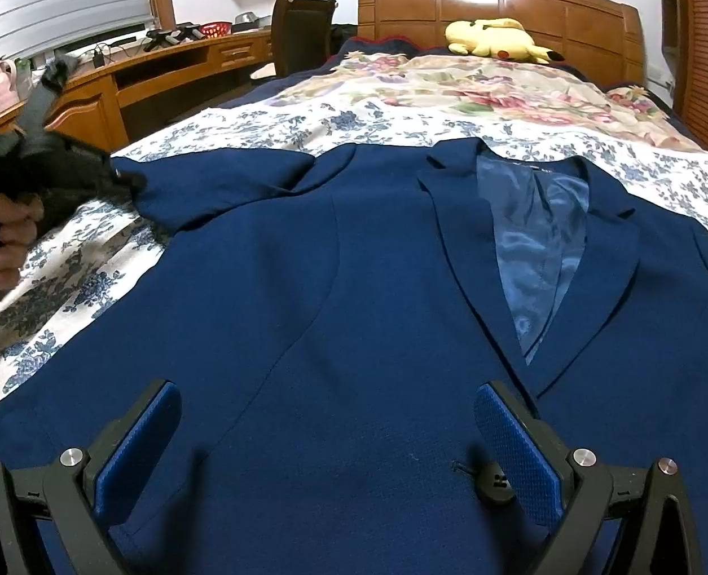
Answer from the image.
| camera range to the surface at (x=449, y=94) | 72.8 cm |
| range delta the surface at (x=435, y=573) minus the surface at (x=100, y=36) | -87.2 cm |
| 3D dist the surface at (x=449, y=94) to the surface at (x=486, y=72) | 46.6 cm |
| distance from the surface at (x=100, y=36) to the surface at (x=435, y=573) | 194.5 cm |
